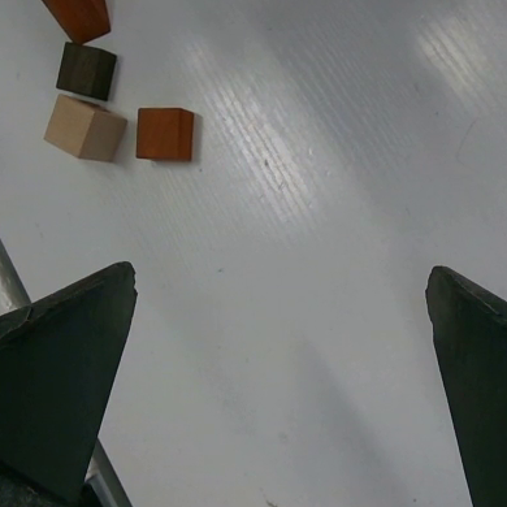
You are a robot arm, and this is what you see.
Where would the tan cube at (83, 128) land, bottom or top, once the image is given a quarter-turn counterclockwise?
=> bottom
Does the right half of the photo contain less or more of the dark cube at (86, 72) than the left half?
=> less
